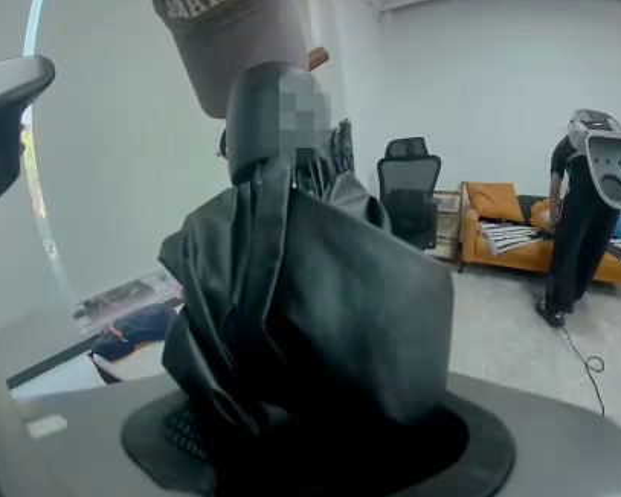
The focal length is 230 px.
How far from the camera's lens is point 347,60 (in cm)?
148.5

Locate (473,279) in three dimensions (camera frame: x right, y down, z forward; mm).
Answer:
(1313, 251, 1609)

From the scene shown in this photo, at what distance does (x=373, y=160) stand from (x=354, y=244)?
2146 millimetres

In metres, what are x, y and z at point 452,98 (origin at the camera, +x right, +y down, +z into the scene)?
(1.372, -1.467, 1.788)

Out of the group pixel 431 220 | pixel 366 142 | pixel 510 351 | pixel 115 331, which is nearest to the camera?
pixel 115 331

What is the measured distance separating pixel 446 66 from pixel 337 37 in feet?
3.86

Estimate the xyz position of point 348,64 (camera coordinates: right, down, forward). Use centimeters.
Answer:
(29.4, -144.3, 151.1)

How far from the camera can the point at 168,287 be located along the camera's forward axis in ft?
3.92

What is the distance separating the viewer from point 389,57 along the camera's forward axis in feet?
6.47

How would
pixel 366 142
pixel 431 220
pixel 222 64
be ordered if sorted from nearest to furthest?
pixel 222 64 < pixel 431 220 < pixel 366 142

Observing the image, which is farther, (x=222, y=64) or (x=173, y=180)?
(x=173, y=180)

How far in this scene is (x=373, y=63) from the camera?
1814 mm

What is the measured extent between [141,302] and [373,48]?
9.157ft

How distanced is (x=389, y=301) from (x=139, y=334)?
105.7 centimetres

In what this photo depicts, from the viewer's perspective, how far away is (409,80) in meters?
1.96

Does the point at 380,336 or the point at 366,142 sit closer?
the point at 380,336

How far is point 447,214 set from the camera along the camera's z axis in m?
2.10

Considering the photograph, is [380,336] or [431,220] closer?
[380,336]

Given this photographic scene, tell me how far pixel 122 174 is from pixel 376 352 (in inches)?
46.19

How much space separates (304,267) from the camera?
2.61 inches

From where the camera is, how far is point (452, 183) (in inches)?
81.66

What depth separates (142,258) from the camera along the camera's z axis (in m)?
0.93

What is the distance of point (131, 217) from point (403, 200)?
5.858 feet
